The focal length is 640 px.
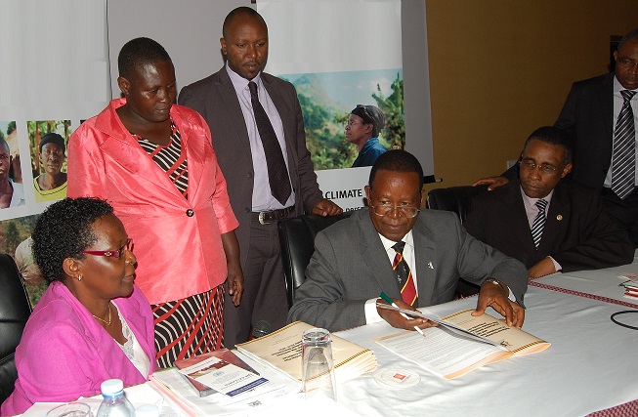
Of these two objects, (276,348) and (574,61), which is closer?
(276,348)

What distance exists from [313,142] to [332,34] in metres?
0.71

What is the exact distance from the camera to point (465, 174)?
5773mm

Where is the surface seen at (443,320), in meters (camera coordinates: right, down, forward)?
(0.38, 0.34, 1.93)

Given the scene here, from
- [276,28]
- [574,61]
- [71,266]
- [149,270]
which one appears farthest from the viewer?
[574,61]

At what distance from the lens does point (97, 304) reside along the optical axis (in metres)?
1.88

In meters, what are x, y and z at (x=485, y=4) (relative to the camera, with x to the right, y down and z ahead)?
(1.48, -1.82, 5.68)

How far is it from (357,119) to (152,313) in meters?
2.43

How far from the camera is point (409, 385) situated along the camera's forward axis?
1701 mm

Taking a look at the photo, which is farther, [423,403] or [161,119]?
[161,119]

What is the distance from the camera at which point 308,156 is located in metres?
3.46

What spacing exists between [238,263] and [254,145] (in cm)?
65

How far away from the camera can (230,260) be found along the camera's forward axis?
284cm

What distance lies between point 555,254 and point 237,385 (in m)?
1.75

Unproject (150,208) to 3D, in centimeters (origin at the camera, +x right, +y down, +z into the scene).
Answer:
(-64, 0, 240)

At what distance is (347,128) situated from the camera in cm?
432

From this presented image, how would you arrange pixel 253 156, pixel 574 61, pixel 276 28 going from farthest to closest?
pixel 574 61 → pixel 276 28 → pixel 253 156

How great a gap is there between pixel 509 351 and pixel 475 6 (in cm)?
442

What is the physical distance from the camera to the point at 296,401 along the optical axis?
5.20 ft

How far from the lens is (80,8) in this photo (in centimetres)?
317

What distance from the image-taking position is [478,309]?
7.04ft

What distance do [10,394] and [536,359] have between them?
1563 millimetres

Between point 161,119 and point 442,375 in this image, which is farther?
point 161,119
